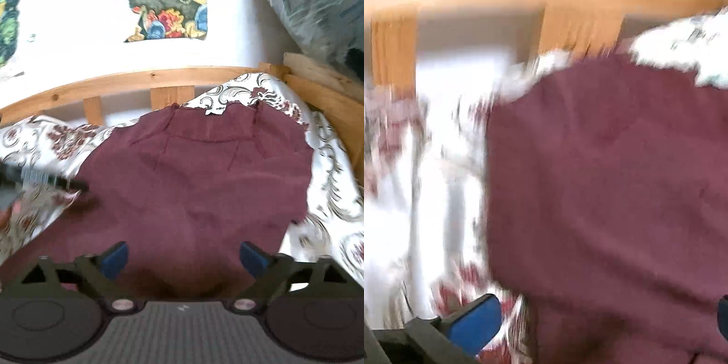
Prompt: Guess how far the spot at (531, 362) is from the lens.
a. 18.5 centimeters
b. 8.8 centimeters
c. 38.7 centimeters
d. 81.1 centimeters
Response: a

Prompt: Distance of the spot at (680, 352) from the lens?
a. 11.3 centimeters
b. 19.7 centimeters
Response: b

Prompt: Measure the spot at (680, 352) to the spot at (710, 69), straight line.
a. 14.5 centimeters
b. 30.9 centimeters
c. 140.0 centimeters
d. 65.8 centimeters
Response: b

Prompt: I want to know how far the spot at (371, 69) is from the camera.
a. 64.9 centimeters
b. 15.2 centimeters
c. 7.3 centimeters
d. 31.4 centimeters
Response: d

